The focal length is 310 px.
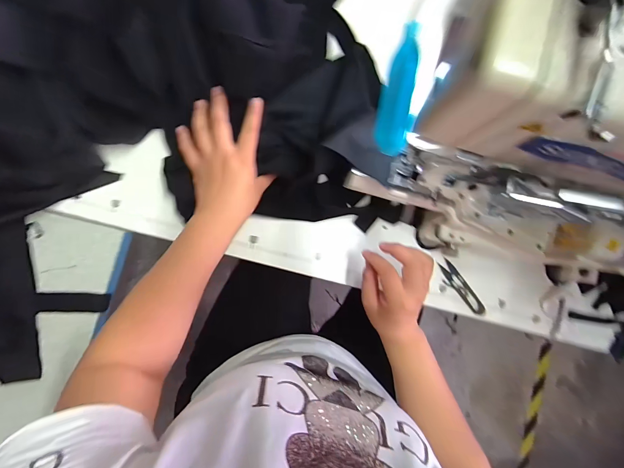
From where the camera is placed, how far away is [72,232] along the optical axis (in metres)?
0.428

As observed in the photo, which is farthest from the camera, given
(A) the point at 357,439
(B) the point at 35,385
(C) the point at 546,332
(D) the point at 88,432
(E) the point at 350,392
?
(C) the point at 546,332

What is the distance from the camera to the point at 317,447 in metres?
0.271

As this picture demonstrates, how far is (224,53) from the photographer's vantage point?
0.367 m

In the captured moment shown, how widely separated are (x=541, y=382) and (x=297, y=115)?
1473mm

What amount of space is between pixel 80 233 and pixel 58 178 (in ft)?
0.256

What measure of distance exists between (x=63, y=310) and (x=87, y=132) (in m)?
0.247

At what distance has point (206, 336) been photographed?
0.567 m

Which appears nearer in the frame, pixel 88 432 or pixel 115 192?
pixel 88 432

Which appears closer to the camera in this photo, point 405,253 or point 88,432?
point 88,432

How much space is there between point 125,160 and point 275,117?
0.220 metres

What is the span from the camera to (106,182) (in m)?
0.429

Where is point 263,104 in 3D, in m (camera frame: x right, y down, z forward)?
(-0.063, -0.170, 0.400)

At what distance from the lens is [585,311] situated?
471 millimetres

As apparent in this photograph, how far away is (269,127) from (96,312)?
35.4 cm

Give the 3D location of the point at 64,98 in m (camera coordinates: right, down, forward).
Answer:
(-0.308, -0.168, 0.380)

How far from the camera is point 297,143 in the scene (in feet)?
1.388

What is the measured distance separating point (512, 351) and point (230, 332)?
1180 mm

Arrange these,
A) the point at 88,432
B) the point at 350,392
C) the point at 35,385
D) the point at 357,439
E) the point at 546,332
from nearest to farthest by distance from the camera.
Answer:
1. the point at 88,432
2. the point at 357,439
3. the point at 350,392
4. the point at 35,385
5. the point at 546,332

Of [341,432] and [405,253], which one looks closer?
[341,432]

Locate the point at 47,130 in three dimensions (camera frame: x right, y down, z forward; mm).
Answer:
(-334, -131, 387)

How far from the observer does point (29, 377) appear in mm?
408

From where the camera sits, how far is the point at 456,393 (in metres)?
1.386
